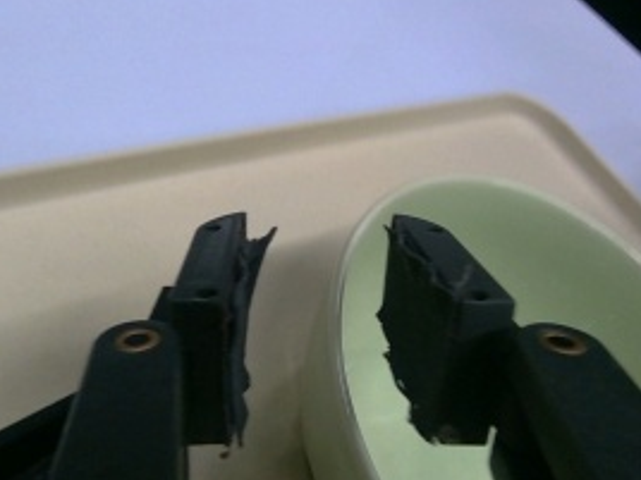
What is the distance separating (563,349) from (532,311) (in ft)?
0.440

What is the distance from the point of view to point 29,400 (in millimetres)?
132

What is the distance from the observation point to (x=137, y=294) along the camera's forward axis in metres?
0.162

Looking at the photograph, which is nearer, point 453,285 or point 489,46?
point 453,285

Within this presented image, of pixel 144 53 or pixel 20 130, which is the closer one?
pixel 20 130

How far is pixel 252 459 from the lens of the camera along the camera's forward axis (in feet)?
0.484

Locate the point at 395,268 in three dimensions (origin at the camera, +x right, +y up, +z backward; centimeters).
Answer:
(1.4, -0.6, -10.3)

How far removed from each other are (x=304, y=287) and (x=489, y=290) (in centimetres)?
11.3

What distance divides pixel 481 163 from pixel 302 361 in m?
0.164

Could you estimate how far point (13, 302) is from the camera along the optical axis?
0.145m

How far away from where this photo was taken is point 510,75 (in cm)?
36.1

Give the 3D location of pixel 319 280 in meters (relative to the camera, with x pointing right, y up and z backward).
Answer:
(-0.001, -0.015, -0.194)

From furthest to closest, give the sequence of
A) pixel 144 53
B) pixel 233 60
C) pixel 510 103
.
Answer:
pixel 510 103, pixel 233 60, pixel 144 53

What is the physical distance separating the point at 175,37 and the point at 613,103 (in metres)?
0.317

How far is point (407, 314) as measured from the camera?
9.6 cm

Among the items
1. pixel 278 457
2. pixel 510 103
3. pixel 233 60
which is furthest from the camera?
pixel 510 103

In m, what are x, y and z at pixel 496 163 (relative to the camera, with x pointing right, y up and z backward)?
(0.093, 0.041, -0.288)

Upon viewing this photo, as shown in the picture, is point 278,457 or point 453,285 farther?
point 278,457

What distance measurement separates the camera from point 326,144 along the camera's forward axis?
9.34 inches

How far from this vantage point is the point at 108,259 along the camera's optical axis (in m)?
0.165

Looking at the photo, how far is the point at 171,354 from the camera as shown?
0.219ft

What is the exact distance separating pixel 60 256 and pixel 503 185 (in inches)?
5.85
